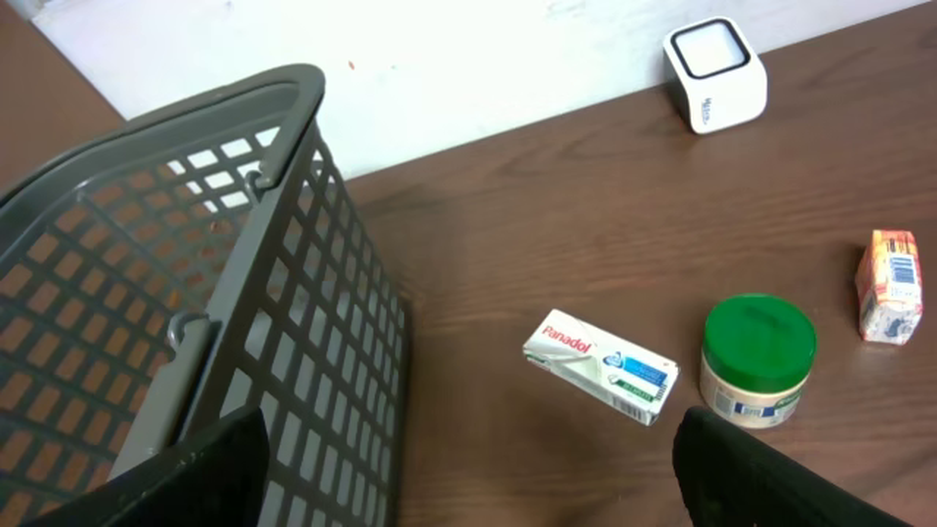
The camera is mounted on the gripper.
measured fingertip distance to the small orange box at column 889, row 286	39 cm
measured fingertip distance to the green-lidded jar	29 cm
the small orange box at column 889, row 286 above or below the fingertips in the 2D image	Above
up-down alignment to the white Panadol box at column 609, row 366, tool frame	Down by 17 cm
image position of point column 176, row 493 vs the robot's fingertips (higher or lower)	Lower
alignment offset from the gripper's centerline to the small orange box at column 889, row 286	Right by 30 cm, down by 9 cm
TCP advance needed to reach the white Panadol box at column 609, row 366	24 cm
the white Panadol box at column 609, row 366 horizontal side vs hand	Right
